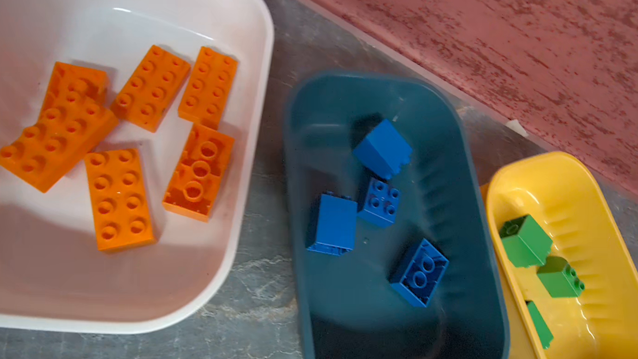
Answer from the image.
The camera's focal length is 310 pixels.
If the robot picked up the green brick at (527, 242), which horizontal direction would it need to carry it to reach the orange lego at (142, 103)?
Answer: left
Which way must the green brick at (527, 242) move to reach the orange oblong brick at (203, 102), left or right?
Answer: left
Judging by the image, which way, down or up, should the green brick at (527, 242) go to reach the orange lego at (142, 103)?
Answer: up
If someone slid the green brick at (527, 242) over to the orange oblong brick at (203, 102), would it travel up or down in the frame?
Answer: up
